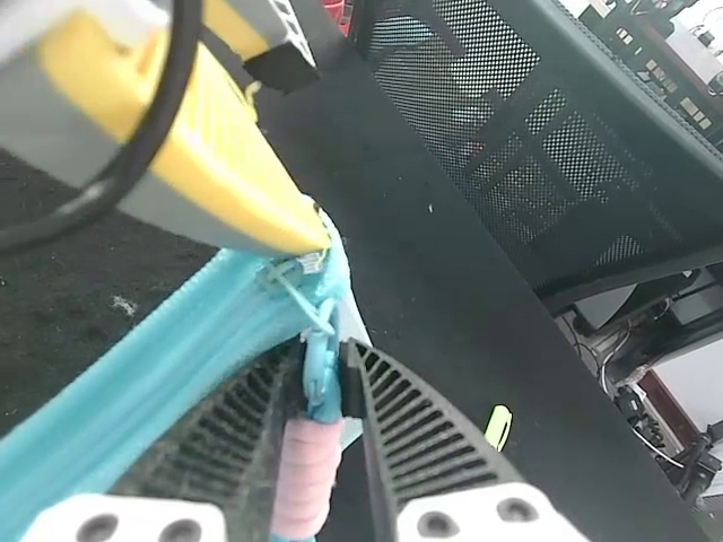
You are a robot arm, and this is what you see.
In this image, the depth of the pink bead at pixel (x=303, y=462) is roughly 0.130 m.
The distance from the camera to point (x=543, y=89) is 0.477 m.
Point (x=197, y=370) has a depth from the camera of 0.136 m.
The camera is separated from point (x=250, y=412) by 0.101 m.
